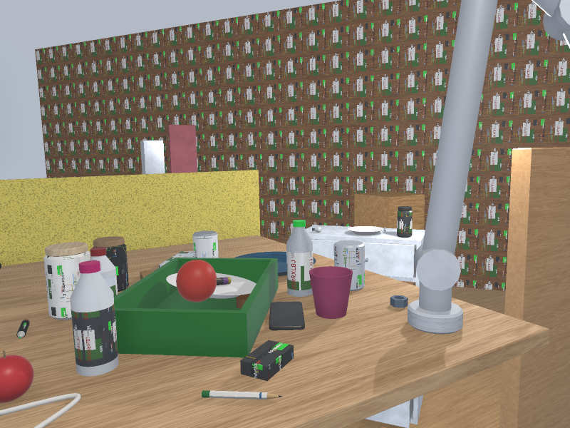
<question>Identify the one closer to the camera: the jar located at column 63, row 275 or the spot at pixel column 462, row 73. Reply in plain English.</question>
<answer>Between the jar located at column 63, row 275 and the spot at pixel column 462, row 73, the one closer to the camera is the spot at pixel column 462, row 73.</answer>
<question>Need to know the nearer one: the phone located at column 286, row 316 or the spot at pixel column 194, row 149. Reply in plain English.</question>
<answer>The phone located at column 286, row 316 and the spot at pixel column 194, row 149 differ in depth, and the closer of them is the phone located at column 286, row 316.</answer>
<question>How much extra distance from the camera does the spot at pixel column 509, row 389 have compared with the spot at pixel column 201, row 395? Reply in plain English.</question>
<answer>The depth offset of the spot at pixel column 509, row 389 relative to the spot at pixel column 201, row 395 is 92.1cm.</answer>
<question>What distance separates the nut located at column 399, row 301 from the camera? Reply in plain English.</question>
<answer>The nut located at column 399, row 301 appears at a camera distance of 92.9cm.</answer>
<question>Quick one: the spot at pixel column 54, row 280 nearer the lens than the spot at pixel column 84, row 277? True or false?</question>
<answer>false</answer>
